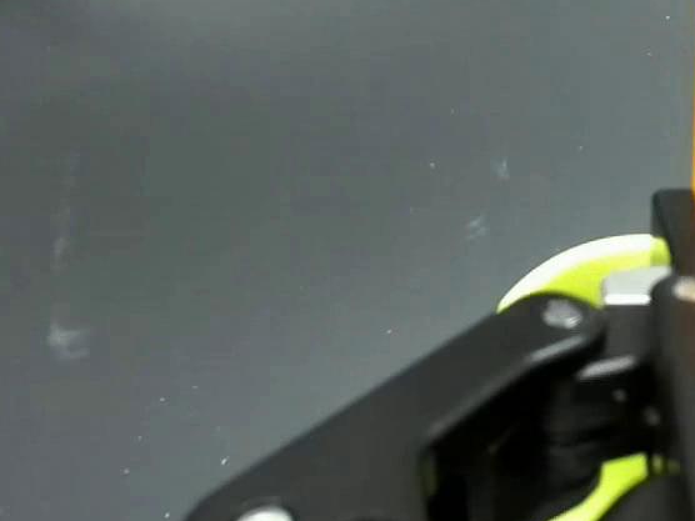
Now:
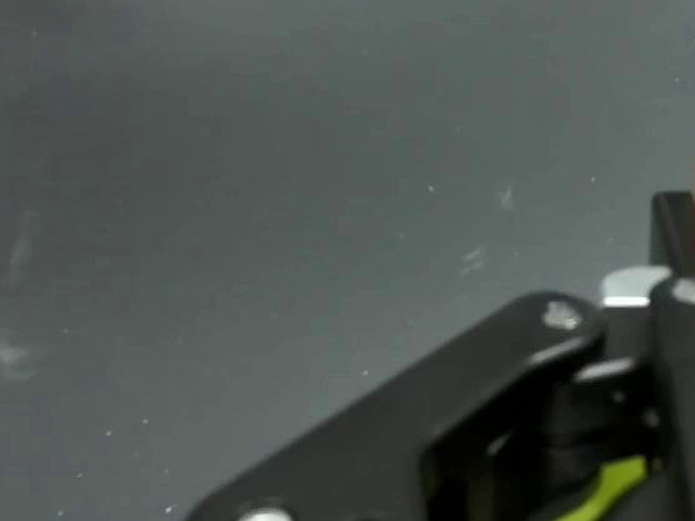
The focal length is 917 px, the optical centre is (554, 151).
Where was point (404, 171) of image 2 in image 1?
[406, 152]
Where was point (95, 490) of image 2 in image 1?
[155, 451]
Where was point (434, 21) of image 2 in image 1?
[420, 15]
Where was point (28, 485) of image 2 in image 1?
[93, 451]
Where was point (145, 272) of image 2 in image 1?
[178, 258]
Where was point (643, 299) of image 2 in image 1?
on the gripper
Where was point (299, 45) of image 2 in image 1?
[297, 44]
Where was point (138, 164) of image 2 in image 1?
[160, 161]
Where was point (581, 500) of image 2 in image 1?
moved
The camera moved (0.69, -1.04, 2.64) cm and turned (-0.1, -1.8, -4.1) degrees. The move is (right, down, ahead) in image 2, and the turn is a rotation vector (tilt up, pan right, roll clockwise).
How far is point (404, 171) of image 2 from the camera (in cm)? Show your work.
In image 1: (406, 152)
Lens distortion: small
Corrected for the turn = (406, 152) rotated by (0.1, 1.8, 4.1) degrees = (436, 141)
Parallax in x = 436 - 404 = 32 px
Pixels from centre = 436 - 554 = -118 px
Depth = (focal length × move right - pixels from centre × move ahead) / parallax = (917 × 0.69 - (-118) × 2.64) / 32 = (632.73 - (-311.52)) / 32 = 944.25 / 32 = 29.5 cm
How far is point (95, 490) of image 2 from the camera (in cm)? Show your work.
In image 1: (155, 451)
Lens distortion: small
Corrected for the turn = (155, 451) rotated by (0.1, 1.8, 4.1) degrees = (169, 417)
Parallax in x = 169 - 95 = 74 px
Pixels from centre = 169 - 554 = -385 px
Depth = (focal length × move right - pixels from centre × move ahead) / parallax = (917 × 0.69 - (-385) × 2.64) / 74 = (632.73 - (-1016.4)) / 74 = 1649.13 / 74 = 22.3 cm
